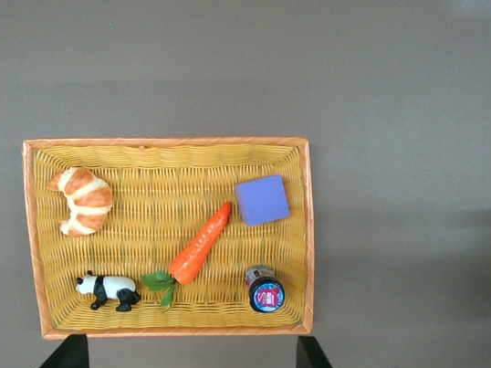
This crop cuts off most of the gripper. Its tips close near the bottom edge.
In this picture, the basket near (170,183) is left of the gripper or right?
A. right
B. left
B
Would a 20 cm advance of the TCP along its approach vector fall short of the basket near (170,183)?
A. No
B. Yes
B
